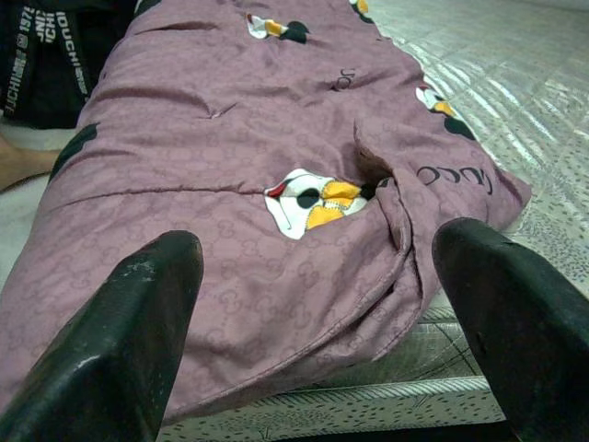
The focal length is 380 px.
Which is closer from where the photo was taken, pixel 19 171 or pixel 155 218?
pixel 155 218

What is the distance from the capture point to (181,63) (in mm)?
531

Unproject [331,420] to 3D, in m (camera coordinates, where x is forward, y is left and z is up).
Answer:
(0.359, -0.035, -0.194)

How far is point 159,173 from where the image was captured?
1.142 ft

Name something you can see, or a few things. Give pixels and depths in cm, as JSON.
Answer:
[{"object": "purple blanket", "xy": [240, 166], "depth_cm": 36.6}]

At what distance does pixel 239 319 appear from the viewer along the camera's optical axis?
0.751 feet

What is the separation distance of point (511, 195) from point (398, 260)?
20.1 cm

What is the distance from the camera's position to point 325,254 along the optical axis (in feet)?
0.815

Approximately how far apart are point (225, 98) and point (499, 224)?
334 mm

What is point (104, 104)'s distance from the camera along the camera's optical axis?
17.55 inches

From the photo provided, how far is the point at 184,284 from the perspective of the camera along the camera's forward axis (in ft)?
0.293

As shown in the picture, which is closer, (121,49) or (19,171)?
(121,49)

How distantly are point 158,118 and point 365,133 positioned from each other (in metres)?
0.228

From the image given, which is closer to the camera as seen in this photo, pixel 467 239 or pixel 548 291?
pixel 548 291

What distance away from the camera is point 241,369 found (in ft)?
0.725

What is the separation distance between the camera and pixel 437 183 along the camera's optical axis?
0.326 m

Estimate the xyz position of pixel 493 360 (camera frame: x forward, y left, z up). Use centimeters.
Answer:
(7.7, -4.1, -2.9)

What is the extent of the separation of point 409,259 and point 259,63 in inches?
16.61
